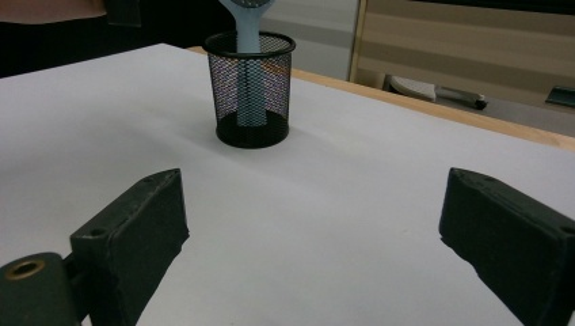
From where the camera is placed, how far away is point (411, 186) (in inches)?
10.45

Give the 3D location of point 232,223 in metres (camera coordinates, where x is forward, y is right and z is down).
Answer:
(0.224, -0.041, 0.046)

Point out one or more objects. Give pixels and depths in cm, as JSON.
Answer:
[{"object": "cup", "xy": [251, 87], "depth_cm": 27.1}, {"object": "handle", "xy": [250, 61], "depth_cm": 25.4}]

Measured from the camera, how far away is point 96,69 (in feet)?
1.627

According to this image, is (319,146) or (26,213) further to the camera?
(319,146)

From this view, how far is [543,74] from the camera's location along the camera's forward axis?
1089 millimetres

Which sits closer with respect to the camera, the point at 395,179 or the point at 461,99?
the point at 395,179

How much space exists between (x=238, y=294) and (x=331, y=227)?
0.276 feet

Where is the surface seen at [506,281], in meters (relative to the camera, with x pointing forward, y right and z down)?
(0.070, 0.052, 0.028)

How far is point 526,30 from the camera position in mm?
1053

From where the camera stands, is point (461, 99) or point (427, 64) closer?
point (427, 64)

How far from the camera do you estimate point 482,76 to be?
1209mm

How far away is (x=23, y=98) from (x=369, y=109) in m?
0.465

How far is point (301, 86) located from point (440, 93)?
1.822 m

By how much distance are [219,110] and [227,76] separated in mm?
46

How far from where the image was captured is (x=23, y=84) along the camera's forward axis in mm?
430

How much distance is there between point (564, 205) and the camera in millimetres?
248

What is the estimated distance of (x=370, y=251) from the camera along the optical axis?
0.206 m
